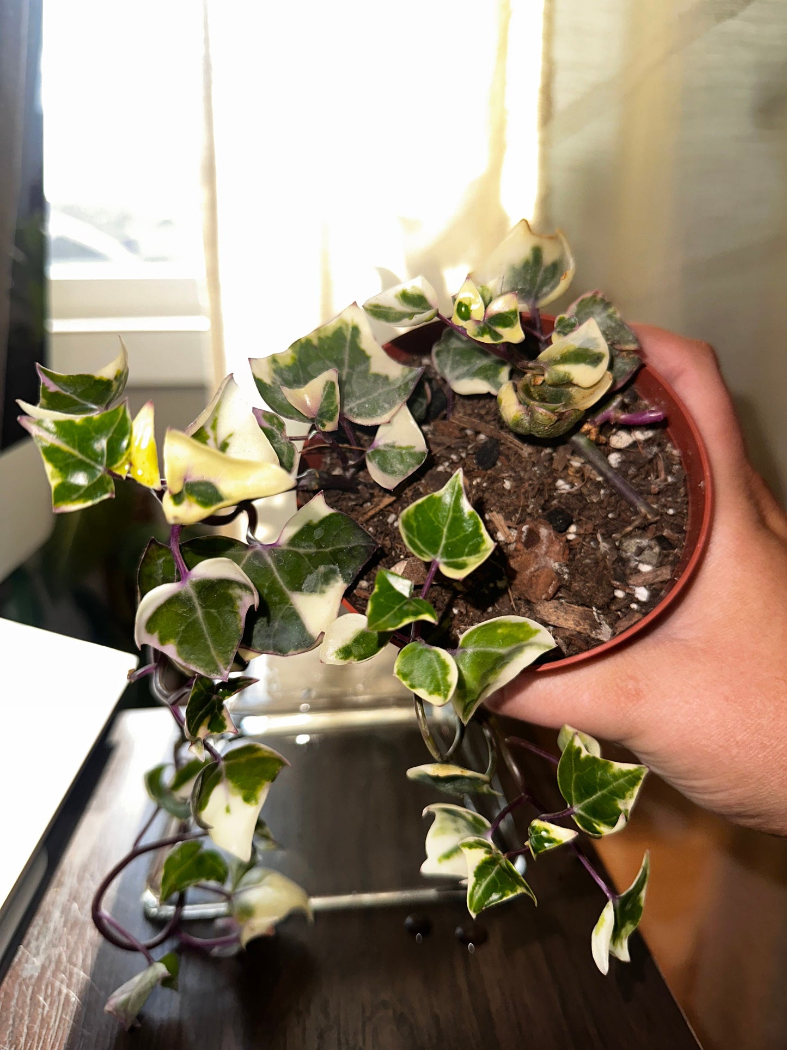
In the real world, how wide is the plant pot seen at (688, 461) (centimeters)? Maybe 12 cm.
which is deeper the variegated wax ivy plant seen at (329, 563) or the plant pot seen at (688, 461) The plant pot.
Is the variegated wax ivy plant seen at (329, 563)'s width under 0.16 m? Nope.
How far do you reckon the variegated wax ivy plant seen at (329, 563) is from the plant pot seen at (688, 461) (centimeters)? 12 cm
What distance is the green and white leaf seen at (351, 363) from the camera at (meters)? 0.20 m, roughly.
